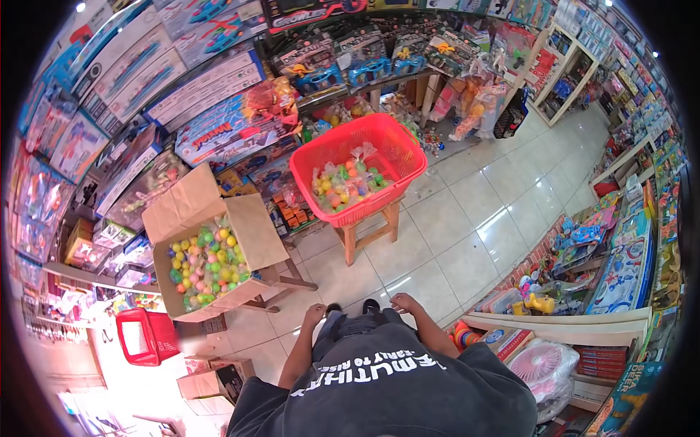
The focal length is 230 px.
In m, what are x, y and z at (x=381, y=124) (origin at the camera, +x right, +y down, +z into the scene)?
(0.111, -0.345, 0.758)

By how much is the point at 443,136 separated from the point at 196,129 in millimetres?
1702

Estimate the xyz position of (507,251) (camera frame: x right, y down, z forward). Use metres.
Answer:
(1.223, 0.247, 1.429)

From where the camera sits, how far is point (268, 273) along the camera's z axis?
71.2cm

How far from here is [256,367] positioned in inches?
48.51

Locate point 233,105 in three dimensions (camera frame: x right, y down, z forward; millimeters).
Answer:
(-354, -344, 548)

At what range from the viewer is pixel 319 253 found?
146.7 cm

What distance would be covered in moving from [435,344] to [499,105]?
148.3 centimetres

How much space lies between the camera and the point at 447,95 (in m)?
1.174

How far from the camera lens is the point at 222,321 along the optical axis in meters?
1.300

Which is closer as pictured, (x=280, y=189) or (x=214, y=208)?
(x=214, y=208)

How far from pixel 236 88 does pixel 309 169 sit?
393 millimetres

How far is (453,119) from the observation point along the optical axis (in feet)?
5.847

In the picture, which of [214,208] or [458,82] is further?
[458,82]

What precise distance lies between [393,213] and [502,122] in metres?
1.299

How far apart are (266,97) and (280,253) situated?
466mm

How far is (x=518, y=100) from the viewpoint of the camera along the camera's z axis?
4.035 ft

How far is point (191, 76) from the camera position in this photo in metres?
0.425

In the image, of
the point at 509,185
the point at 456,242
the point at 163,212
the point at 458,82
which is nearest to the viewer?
the point at 163,212

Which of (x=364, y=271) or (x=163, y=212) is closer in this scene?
(x=163, y=212)

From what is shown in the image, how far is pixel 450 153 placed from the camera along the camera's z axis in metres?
1.649

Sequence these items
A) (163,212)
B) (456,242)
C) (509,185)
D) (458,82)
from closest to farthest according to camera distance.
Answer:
(163,212) < (458,82) < (456,242) < (509,185)

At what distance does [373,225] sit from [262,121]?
41.78 inches
